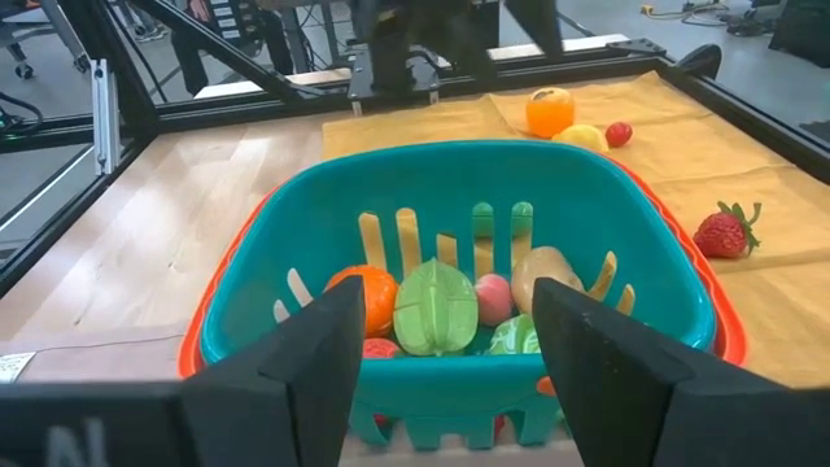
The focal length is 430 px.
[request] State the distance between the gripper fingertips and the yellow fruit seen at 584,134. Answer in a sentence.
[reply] That's about 34.9 cm.
